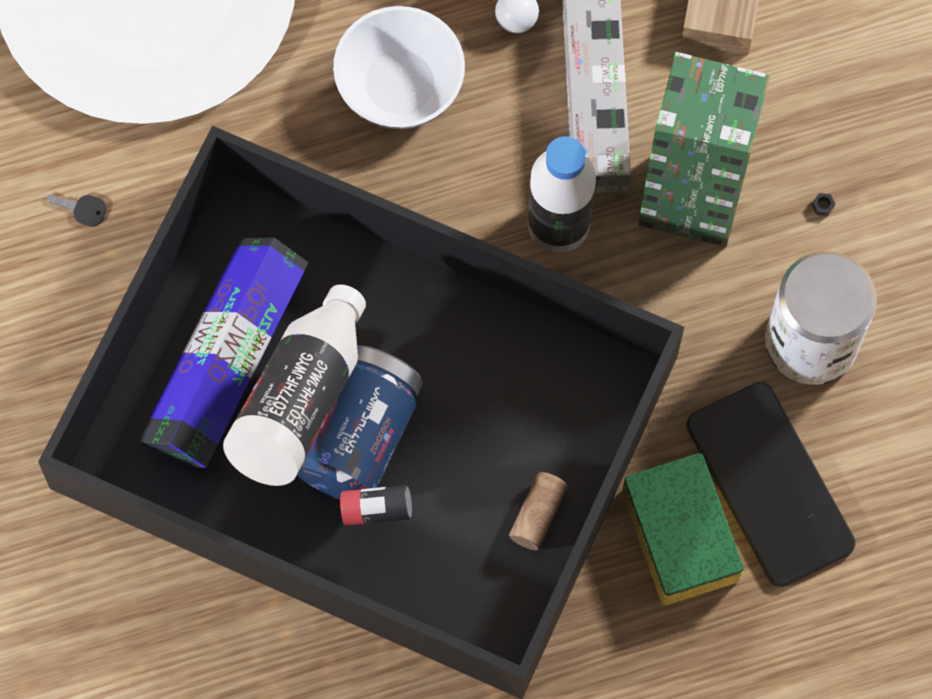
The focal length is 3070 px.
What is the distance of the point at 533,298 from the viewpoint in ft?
7.918

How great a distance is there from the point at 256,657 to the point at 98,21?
545 millimetres

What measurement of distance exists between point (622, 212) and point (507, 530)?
11.02 inches

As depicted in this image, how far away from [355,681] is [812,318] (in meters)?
0.441

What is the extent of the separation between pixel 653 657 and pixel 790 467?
184 millimetres

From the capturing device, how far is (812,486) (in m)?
2.375

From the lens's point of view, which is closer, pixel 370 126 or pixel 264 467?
pixel 264 467

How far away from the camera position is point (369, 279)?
7.978ft

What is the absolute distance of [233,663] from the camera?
91.95 inches

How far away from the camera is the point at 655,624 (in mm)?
2348

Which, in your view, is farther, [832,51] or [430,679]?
[832,51]

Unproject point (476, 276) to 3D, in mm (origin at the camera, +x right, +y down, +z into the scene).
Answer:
(8, -58, 2424)

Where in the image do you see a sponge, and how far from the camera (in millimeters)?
(682, 529), 2334 millimeters

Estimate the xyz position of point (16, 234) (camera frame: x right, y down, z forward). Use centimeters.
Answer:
(-35.7, -9.2, 244.4)

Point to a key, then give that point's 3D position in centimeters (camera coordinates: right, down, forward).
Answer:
(83, 208), at (-30.5, -11.2, 244.8)

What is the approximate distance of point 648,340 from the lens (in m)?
2.387

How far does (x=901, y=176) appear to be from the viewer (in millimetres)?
2467

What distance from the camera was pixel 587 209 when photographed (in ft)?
7.803
